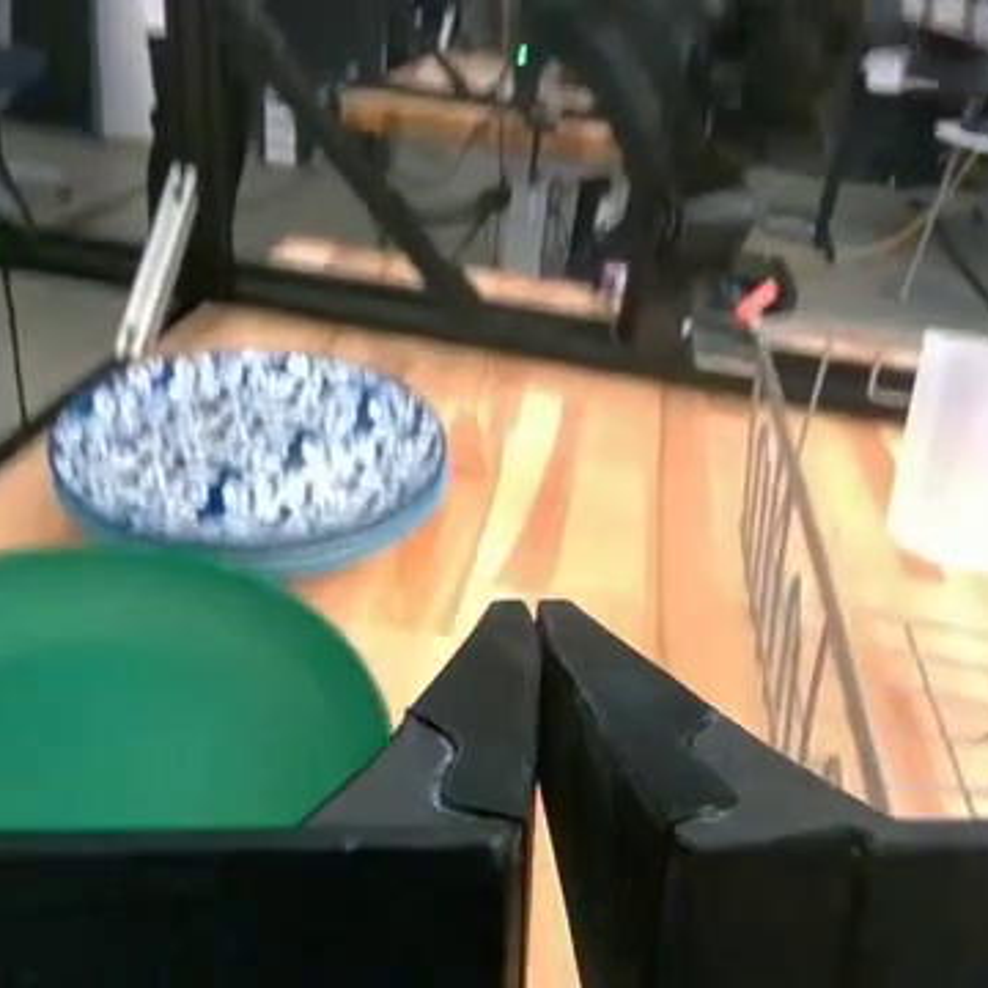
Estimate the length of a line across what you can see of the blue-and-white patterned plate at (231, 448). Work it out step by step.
True size ≈ 21.0 cm
Edges: (50, 450), (445, 450)
Apparent size = 445 - 50 = 395 px
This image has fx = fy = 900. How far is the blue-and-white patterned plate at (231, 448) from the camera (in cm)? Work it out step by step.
Distance = focal length * true size / apparent size = 900 * 21.0 / 395 = 47.8 cm
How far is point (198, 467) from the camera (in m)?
0.48
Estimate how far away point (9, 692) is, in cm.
35.2
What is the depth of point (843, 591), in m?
0.49
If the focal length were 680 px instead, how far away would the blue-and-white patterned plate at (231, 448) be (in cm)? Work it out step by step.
Distance = focal length * true size / apparent size = 680 * 21.0 / 395 = 36.2 cm
